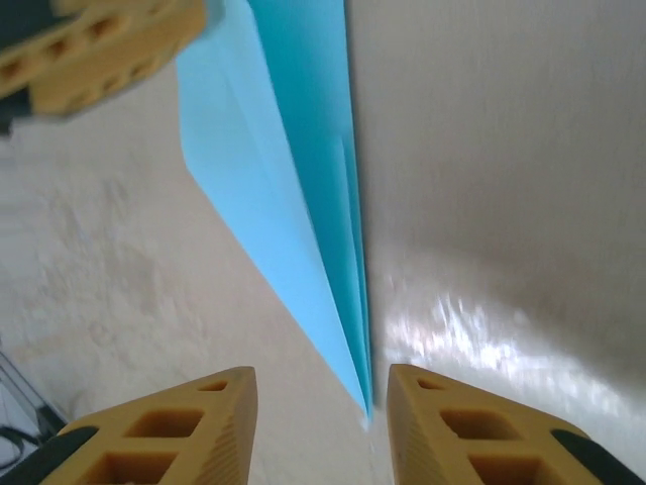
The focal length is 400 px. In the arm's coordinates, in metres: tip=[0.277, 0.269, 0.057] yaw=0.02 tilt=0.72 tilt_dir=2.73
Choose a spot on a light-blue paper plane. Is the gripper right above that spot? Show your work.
Light-blue paper plane: pixel (267, 131)
Spot straight below the gripper: (412, 323)
Gap right in the image ≈ -0.061 m
Gap up in the image ≈ 0.063 m
Image right, in the arm's axes = (cos(yaw), sin(yaw)) = (cos(0.02), sin(0.02)) = (1.000, 0.020)
Image up, in the arm's axes = (-sin(yaw), cos(yaw)) = (-0.020, 1.000)
Move = gap right · image right + gap up · image up = -0.061 · (1.000, 0.020) + 0.063 · (-0.020, 1.000) = (-0.062, 0.062) m
Target = tip + move = (0.277, 0.269) + (-0.062, 0.062) = (0.215, 0.331) m
Length of the move = √((-0.062)² + 0.062²) = 0.088 m
Lined up (within 0.02 m)? 0.088 ≥ 0.02, so no
